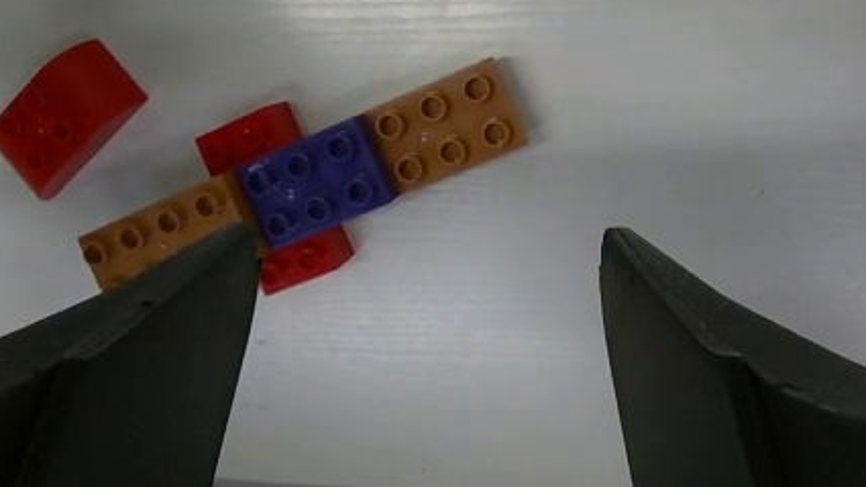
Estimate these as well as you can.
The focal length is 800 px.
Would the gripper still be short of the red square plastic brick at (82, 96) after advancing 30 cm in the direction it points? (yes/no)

no

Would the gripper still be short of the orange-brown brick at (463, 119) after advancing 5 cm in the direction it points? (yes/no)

yes

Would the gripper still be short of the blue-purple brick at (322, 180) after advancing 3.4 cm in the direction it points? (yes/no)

yes

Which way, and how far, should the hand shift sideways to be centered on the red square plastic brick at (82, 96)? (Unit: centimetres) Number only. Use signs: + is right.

-13.4

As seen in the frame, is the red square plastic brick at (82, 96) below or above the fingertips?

above

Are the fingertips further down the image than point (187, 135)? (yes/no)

yes

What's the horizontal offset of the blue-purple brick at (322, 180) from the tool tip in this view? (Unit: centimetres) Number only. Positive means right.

-3.9

